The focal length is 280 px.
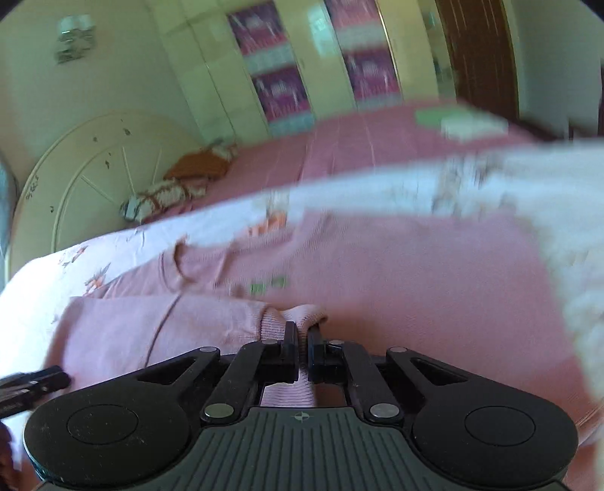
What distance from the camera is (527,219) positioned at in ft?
0.615

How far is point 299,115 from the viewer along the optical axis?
208.8 cm

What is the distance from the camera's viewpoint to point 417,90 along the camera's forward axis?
1848 millimetres

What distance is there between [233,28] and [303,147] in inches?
51.50

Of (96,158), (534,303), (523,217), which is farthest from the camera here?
(96,158)

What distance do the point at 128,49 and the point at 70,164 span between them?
1.073m

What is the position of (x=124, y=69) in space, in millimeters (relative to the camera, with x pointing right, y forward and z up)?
(-1158, 1258, 1262)

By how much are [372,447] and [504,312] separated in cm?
14.6

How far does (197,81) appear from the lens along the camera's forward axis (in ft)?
6.172

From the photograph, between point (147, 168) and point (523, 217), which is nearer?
point (523, 217)

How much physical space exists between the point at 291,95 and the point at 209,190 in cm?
117.9

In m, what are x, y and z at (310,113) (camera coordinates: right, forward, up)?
(0.068, 2.078, 1.200)

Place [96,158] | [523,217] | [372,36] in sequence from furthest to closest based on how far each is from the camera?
[372,36], [96,158], [523,217]

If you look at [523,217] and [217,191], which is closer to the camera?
[523,217]

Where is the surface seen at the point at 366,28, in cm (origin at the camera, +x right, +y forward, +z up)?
(48.3, 155.6, 176.3)

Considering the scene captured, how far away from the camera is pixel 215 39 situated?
1.645 m

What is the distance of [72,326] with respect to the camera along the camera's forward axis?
29.2 centimetres

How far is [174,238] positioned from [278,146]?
144.3cm

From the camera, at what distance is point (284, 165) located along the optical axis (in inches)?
52.57

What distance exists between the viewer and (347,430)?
0.172 feet

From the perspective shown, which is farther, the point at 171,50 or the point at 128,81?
the point at 171,50

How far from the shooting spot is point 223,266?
0.903 feet

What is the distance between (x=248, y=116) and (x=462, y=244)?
2327 millimetres
